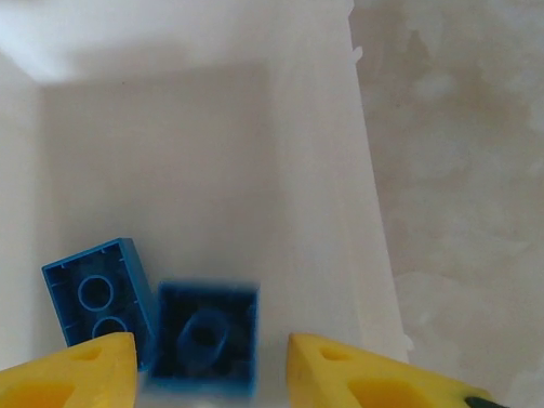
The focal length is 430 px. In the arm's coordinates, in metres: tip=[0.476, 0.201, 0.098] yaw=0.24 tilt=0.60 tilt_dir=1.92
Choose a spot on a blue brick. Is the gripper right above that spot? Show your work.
Blue brick: pixel (98, 289)
Spot straight below the gripper: (223, 318)
Gap right in the picture: about -0.047 m
Gap up in the picture: about 0.009 m
Picture right, in the arm's axes = (cos(yaw), sin(yaw)) = (cos(0.24), sin(0.24)) = (0.971, 0.238)
Picture up, in the arm's axes = (-sin(yaw), cos(yaw)) = (-0.238, 0.971)
Move = gap right * picture right + gap up * picture up = -0.047 * (0.971, 0.238) + 0.009 * (-0.238, 0.971) = (-0.048, -0.002) m
New position = tip + move = (0.476, 0.201) + (-0.048, -0.002) = (0.428, 0.199) m
Distance to move = sqrt((-0.048)^2 + (-0.002)^2) = 0.048 m
Lined up (within 0.02 m)? 0.048 >= 0.02, so no
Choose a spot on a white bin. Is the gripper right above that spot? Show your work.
White bin: pixel (75, 92)
Spot straight below the gripper: (223, 318)
Gap right in the picture: about -0.065 m
Gap up in the picture: about 0.093 m
Picture right, in the arm's axes = (cos(yaw), sin(yaw)) = (cos(0.24), sin(0.24)) = (0.971, 0.238)
Picture up, in the arm's axes = (-sin(yaw), cos(yaw)) = (-0.238, 0.971)
Move = gap right * picture right + gap up * picture up = -0.065 * (0.971, 0.238) + 0.093 * (-0.238, 0.971) = (-0.085, 0.075) m
New position = tip + move = (0.476, 0.201) + (-0.085, 0.075) = (0.391, 0.276) m
Distance to move = sqrt((-0.085)^2 + 0.075^2) = 0.113 m
Lined up (within 0.02 m)? 0.113 >= 0.02, so no
